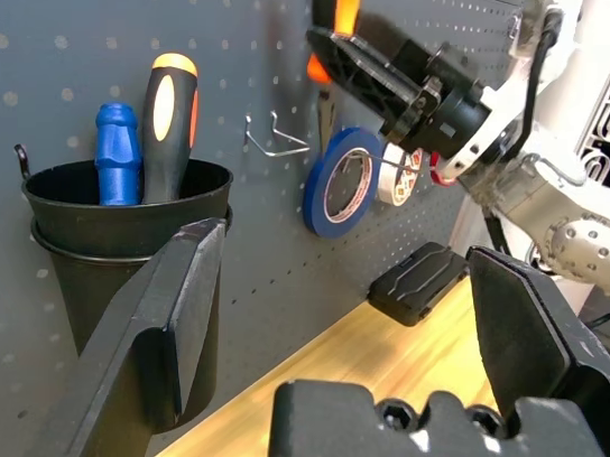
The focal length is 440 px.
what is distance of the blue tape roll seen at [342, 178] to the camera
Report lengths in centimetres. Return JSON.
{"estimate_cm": 44.9}
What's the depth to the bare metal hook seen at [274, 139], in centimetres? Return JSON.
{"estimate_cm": 36.1}
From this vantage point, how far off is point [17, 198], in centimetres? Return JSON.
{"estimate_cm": 23.1}
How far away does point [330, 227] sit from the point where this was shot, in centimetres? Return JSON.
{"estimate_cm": 44.3}
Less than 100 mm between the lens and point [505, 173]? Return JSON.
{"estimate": false}
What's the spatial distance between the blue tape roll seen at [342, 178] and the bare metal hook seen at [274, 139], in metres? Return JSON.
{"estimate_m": 0.111}
